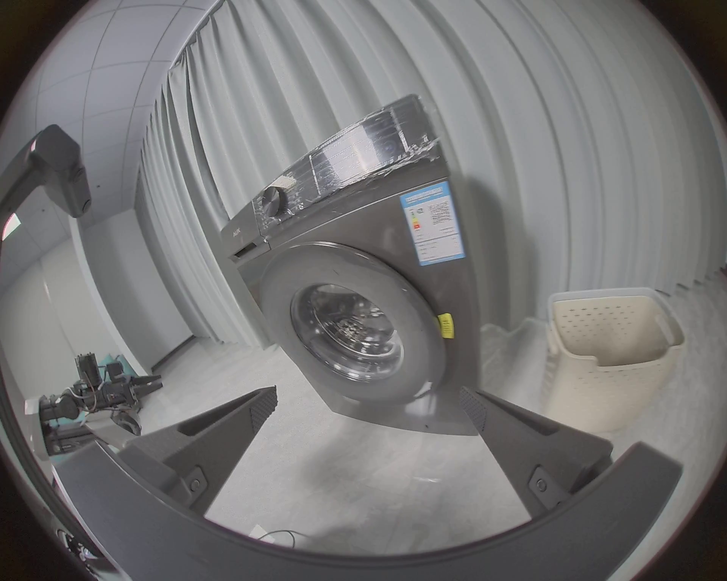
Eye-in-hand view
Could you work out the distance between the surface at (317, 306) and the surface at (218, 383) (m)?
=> 1.543 metres.
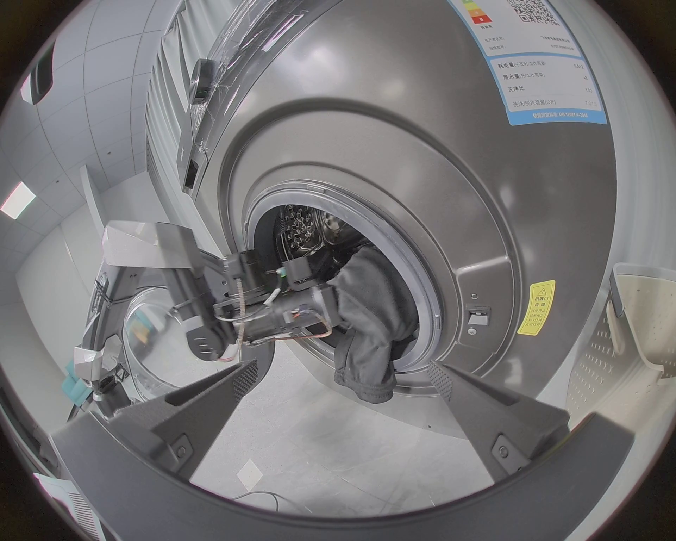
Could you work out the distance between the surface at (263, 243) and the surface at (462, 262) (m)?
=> 0.281 metres.
